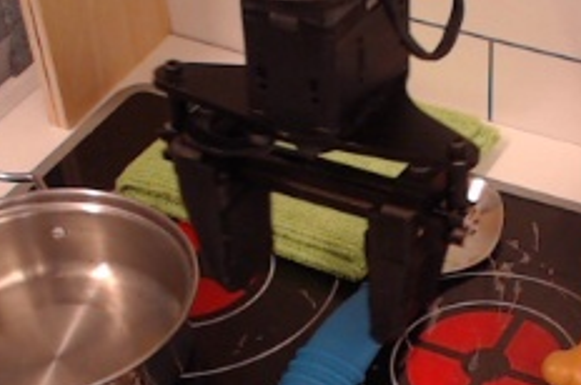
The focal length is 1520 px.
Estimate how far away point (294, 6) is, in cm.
38.7
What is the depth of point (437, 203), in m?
0.426
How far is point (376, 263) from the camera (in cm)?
43.1
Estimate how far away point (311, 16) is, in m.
0.395
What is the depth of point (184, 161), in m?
0.443
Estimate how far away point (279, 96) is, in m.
0.416
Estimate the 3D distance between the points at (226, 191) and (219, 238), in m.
0.015
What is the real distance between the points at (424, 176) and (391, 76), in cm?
3.5
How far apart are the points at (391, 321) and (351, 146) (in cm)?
5.5
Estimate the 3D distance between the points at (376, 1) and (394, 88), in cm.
3.1
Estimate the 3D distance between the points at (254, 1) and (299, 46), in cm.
1.9
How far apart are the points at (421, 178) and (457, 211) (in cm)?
1.3
